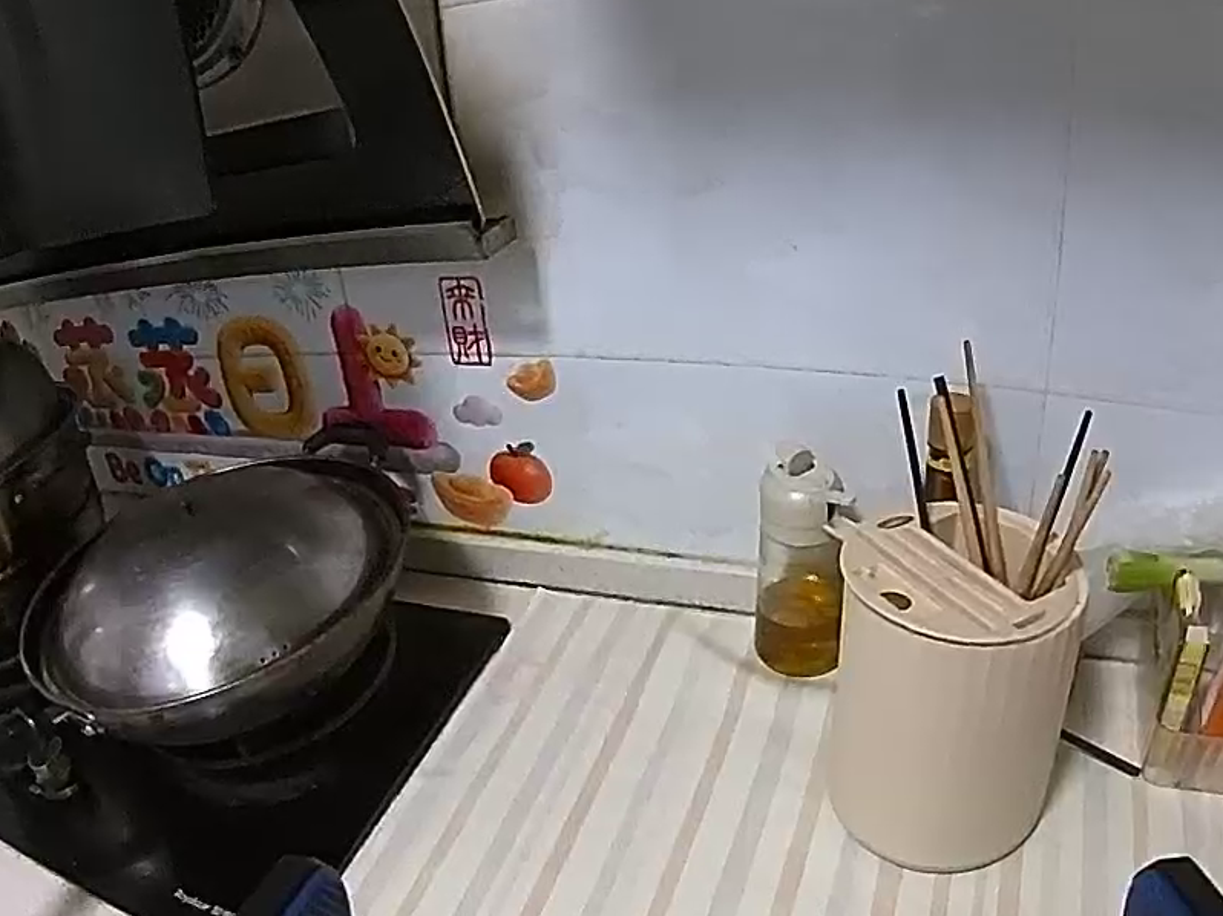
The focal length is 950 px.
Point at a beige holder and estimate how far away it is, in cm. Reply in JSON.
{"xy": [957, 671], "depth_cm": 49.0}
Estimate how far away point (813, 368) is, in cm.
69.0
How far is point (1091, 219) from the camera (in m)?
0.567
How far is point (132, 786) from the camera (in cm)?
65.3
